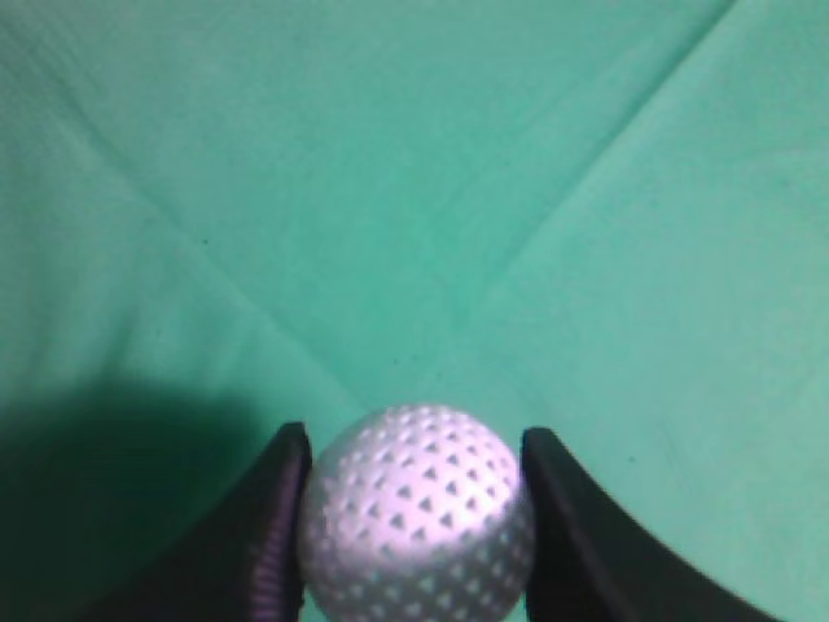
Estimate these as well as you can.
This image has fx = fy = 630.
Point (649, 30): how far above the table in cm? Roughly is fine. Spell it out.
zero centimetres
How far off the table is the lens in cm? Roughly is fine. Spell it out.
twenty-three centimetres
